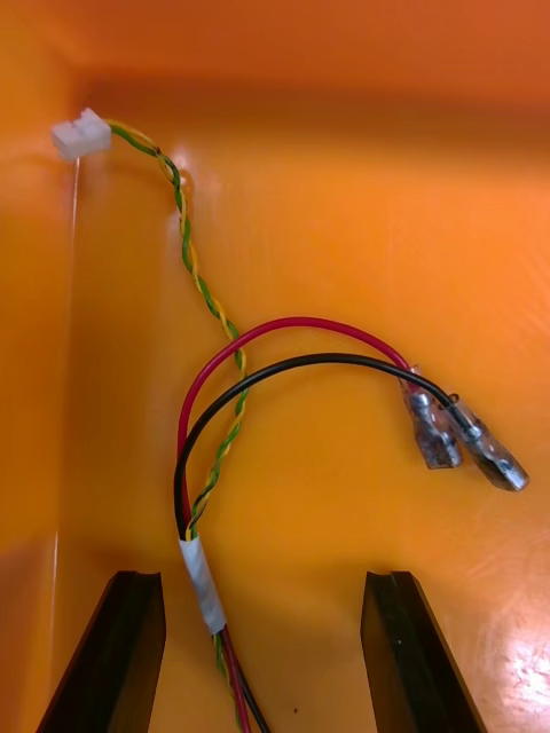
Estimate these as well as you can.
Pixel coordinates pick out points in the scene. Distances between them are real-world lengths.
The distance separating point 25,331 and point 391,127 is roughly 0.084 m.
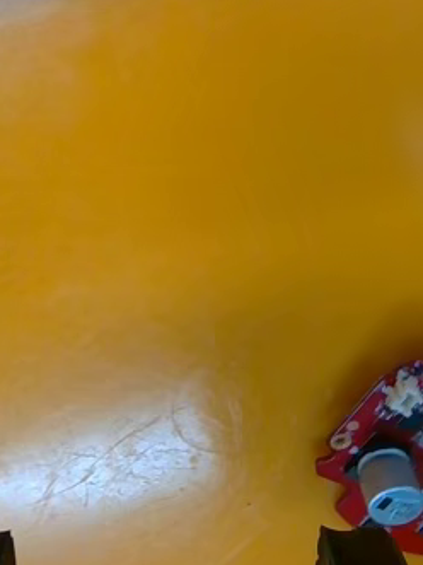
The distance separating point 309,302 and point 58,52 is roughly 0.094 m.
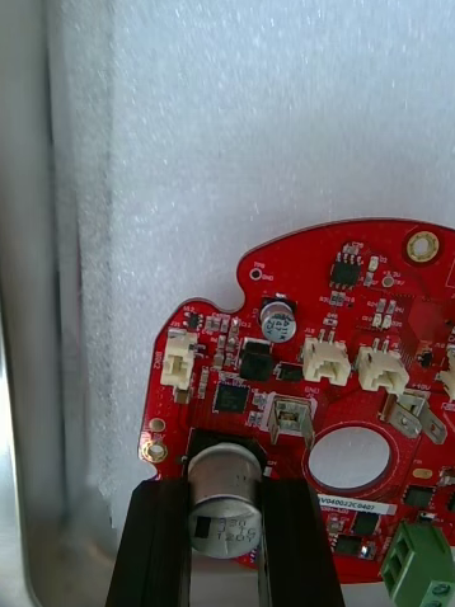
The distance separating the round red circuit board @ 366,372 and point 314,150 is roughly 0.049 m.
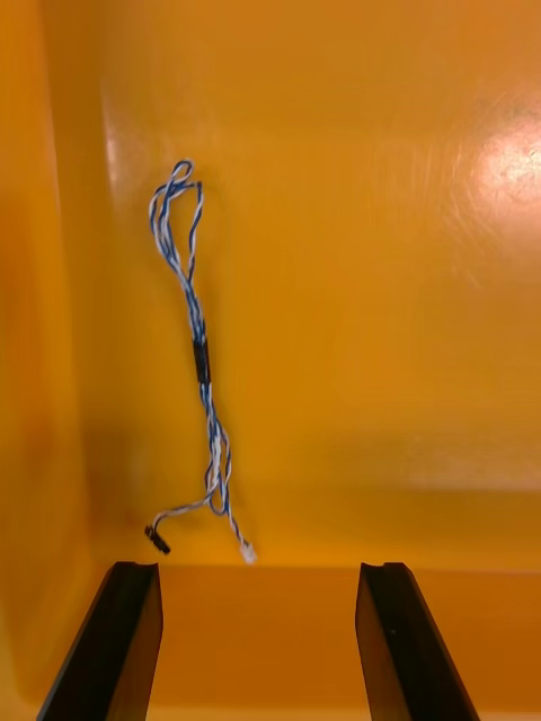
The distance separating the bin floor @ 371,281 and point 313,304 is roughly 0.025 m.
